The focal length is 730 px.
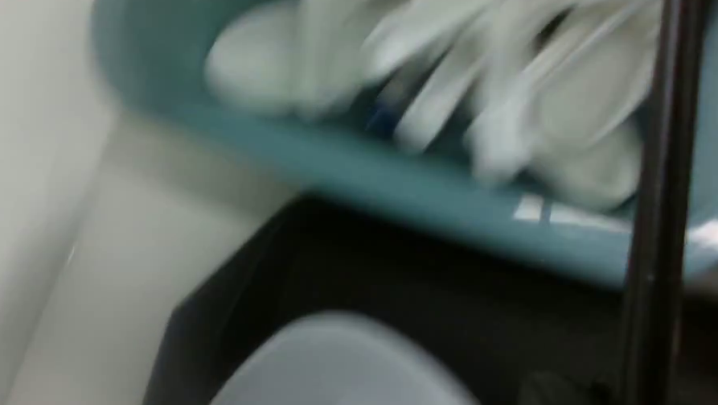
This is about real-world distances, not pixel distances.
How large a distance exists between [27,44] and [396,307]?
181mm

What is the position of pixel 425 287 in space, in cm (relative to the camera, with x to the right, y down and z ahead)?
(2.9, 3.6, 31.4)

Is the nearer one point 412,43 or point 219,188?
point 412,43

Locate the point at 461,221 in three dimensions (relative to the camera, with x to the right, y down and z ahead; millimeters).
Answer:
(33, 6, 239)

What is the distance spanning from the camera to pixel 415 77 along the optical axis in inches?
11.45

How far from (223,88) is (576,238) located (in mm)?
149

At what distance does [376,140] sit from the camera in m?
0.30

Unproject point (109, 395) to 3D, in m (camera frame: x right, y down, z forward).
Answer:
(-0.120, 0.093, 0.342)

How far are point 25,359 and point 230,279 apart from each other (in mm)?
118

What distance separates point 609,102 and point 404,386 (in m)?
0.14

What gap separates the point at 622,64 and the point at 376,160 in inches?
3.70

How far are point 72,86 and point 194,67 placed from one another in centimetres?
6.0

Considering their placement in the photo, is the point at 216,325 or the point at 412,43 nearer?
the point at 412,43

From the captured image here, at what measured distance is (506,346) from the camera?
30.1 centimetres

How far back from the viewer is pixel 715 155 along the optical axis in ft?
0.76

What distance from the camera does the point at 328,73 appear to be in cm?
28.4

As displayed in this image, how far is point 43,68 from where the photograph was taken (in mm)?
289

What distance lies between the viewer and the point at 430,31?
0.27 meters

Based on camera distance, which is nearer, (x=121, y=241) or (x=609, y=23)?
(x=609, y=23)

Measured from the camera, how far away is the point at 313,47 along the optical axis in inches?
11.19

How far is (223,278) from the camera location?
333 millimetres
